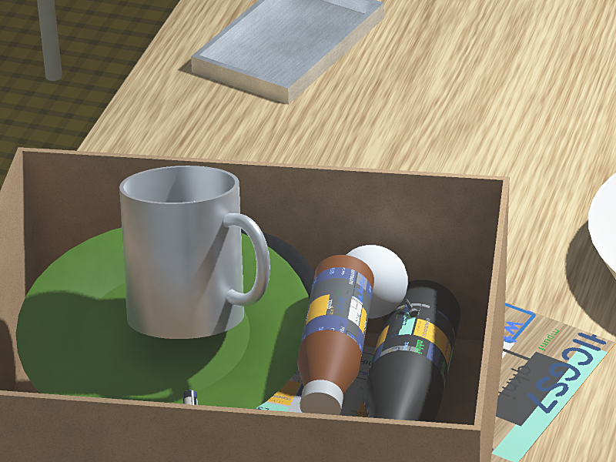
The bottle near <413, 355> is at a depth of 1.76m.
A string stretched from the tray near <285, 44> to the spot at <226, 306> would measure 0.63m.
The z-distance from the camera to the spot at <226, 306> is 1.72m.
